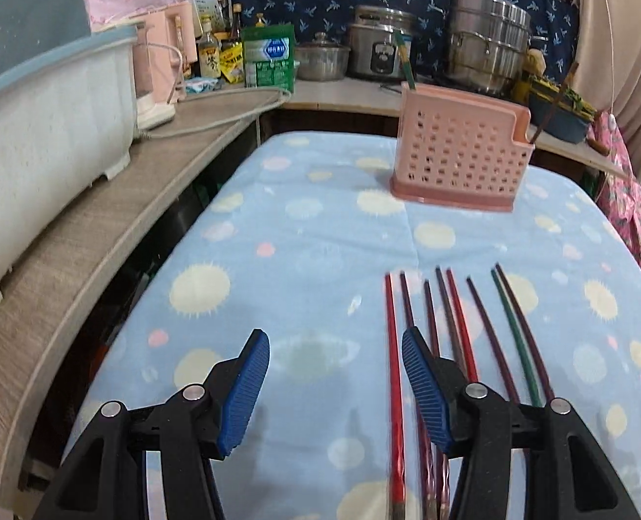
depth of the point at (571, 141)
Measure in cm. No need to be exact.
Roughly 62 cm.
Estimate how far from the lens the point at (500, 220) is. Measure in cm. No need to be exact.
35 cm.
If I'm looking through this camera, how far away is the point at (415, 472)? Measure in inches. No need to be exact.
It's 6 in away.
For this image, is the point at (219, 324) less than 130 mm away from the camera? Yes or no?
no
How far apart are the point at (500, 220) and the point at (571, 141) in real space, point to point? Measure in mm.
Estimated: 660 mm.
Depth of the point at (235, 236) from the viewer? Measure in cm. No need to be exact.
It's 32 cm away.
